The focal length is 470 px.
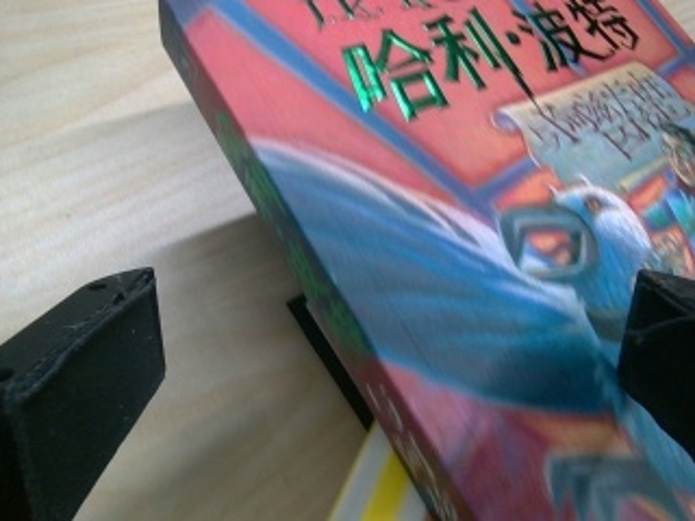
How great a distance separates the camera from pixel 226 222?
0.515ft

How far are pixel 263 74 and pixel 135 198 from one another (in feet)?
0.27

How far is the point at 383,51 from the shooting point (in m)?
0.10

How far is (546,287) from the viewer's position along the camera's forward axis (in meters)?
0.10

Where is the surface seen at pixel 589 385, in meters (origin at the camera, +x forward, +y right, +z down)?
(0.081, 0.042, 0.022)

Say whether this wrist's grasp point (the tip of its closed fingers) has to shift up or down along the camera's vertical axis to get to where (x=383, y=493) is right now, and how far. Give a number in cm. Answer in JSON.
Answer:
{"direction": "down", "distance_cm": 3.5}

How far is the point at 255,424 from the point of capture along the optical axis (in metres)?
0.13

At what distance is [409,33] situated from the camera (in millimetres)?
118

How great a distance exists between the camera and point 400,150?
0.09m

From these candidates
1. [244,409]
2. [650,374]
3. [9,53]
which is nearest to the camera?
[650,374]

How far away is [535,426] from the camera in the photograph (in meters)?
0.08

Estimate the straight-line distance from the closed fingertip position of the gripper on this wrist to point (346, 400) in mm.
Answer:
49

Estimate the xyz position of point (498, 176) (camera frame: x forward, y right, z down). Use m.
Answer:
(0.106, 0.034, -0.019)

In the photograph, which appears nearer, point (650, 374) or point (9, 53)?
point (650, 374)

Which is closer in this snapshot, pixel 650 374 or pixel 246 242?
pixel 650 374

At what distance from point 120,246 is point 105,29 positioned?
89 millimetres

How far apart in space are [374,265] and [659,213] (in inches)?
3.38

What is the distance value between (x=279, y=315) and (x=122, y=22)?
127mm

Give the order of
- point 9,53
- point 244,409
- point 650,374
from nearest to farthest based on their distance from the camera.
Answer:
point 650,374 < point 244,409 < point 9,53

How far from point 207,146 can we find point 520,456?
138 mm

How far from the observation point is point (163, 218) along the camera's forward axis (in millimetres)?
150

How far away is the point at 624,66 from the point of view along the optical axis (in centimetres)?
14.0

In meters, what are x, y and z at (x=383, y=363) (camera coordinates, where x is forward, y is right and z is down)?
(0.081, 0.006, 0.018)

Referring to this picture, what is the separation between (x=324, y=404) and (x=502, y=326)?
71 millimetres

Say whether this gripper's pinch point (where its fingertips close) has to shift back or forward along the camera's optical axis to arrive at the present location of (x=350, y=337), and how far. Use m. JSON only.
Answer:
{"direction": "back", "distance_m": 0.026}

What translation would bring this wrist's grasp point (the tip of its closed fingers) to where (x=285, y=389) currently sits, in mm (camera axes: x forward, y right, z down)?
(28, -28, 31)

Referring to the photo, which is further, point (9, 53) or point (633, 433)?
point (9, 53)
